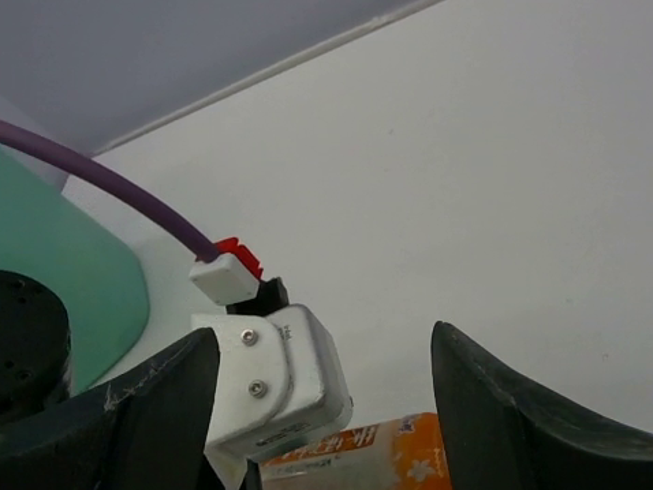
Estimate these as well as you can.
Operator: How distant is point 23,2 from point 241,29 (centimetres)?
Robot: 30.2 centimetres
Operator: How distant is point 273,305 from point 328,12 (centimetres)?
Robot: 62.1 centimetres
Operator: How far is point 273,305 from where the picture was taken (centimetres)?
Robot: 18.9 centimetres
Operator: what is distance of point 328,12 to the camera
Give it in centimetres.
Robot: 71.8 centimetres
